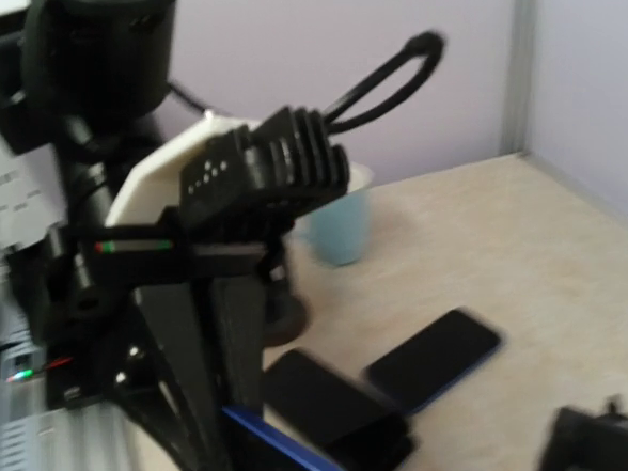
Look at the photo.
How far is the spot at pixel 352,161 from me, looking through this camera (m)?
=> about 0.867 m
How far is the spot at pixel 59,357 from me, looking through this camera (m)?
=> about 0.549 m
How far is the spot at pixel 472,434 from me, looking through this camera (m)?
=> about 0.464 m
